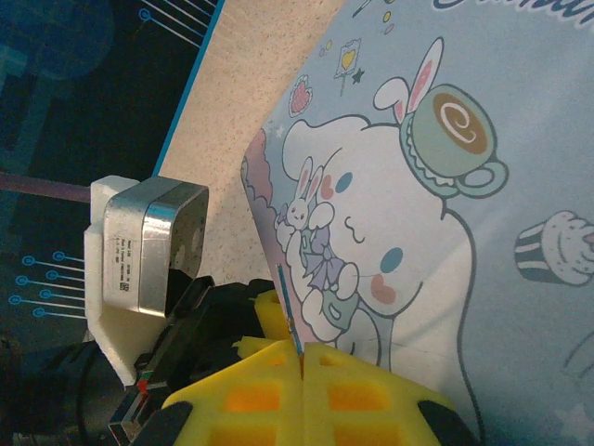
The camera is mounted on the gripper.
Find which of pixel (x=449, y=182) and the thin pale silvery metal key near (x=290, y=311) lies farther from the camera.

thin pale silvery metal key near (x=290, y=311)

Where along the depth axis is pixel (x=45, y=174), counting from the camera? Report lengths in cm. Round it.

58

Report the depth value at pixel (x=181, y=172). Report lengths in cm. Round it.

50

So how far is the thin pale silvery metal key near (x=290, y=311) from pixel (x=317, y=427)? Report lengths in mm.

72

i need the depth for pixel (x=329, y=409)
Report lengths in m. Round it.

0.06

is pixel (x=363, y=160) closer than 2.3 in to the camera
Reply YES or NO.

NO.

